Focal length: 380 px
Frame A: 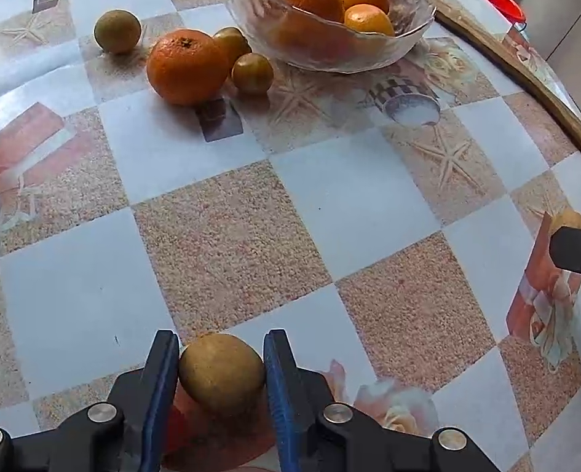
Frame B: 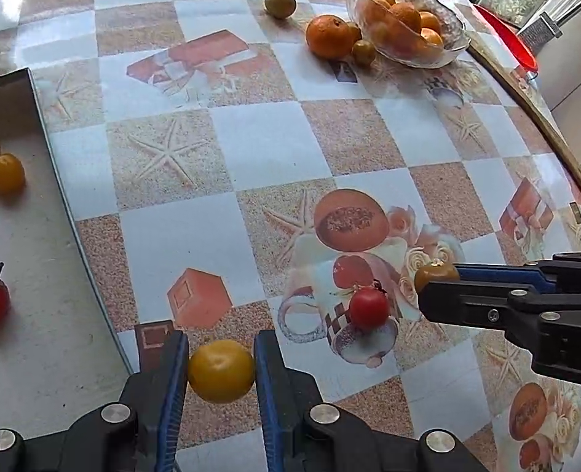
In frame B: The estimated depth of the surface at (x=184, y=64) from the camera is 241 mm.
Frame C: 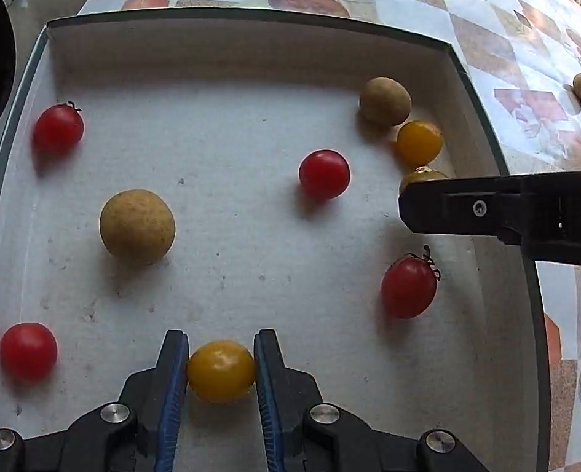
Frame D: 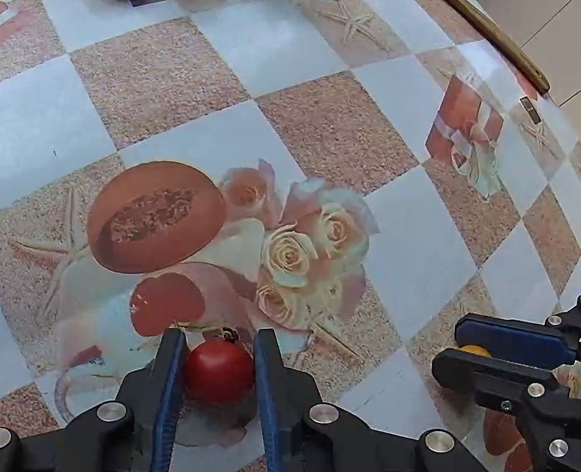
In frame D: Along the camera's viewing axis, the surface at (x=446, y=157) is 201 mm out.
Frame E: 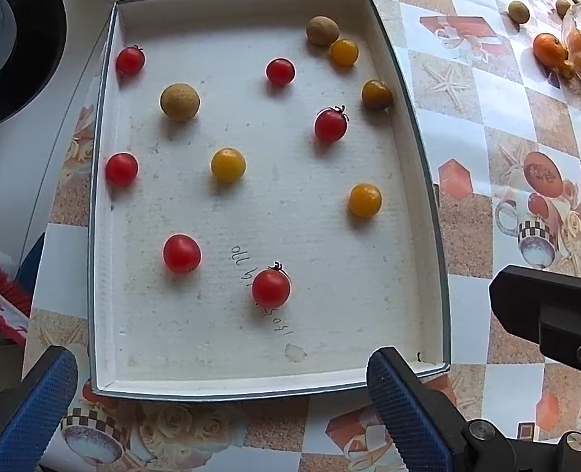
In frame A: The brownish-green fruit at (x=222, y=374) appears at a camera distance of 105 mm.
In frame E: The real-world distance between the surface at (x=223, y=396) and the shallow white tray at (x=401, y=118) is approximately 215 mm.
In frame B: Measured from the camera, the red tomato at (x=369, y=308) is 195 mm away.
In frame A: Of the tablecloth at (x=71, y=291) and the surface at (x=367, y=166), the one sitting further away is the surface at (x=367, y=166).
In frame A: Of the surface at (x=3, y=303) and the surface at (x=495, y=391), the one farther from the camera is the surface at (x=495, y=391).
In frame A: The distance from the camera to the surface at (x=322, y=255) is 160 mm.
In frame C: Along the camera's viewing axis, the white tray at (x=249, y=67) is 178 mm out.
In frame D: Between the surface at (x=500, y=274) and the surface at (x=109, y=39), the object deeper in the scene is the surface at (x=500, y=274).
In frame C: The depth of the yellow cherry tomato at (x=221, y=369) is 107 mm.
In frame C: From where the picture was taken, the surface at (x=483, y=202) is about 105 mm away.
